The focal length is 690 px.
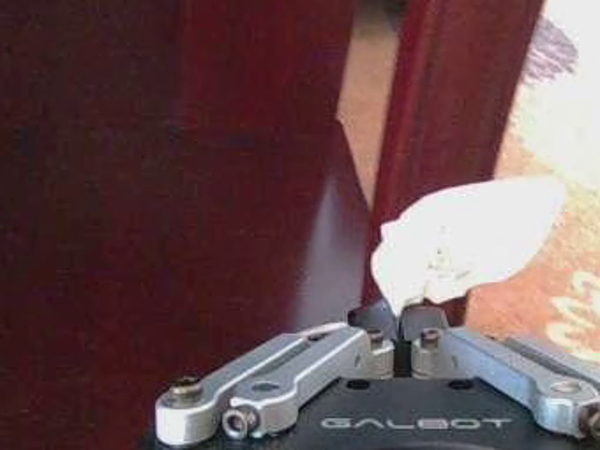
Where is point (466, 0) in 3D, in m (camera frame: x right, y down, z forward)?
(0.087, -0.117, 0.344)

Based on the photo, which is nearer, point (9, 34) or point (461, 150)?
point (461, 150)

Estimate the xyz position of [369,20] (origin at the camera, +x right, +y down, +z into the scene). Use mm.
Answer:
(120, -352, 1153)

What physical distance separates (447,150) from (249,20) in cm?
38.4

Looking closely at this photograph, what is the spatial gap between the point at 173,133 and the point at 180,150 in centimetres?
3.0

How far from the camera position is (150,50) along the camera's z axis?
722 millimetres

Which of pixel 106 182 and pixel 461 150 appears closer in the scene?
pixel 461 150

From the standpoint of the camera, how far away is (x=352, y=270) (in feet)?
2.209

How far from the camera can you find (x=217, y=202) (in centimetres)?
71.8

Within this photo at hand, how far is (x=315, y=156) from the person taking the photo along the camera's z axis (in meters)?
0.792

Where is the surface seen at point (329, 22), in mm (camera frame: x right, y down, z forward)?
(31, -218, 724)

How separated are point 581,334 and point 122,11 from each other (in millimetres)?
582

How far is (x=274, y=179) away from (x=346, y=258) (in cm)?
13.2

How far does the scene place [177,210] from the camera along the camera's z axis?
2.306 ft

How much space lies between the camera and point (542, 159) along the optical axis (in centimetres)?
95.0

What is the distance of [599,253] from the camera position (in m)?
0.819

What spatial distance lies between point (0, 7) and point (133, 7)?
0.123 meters

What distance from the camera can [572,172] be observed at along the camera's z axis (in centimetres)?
93.9

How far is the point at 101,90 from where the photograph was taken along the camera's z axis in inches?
29.30

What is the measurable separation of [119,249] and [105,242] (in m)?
0.016
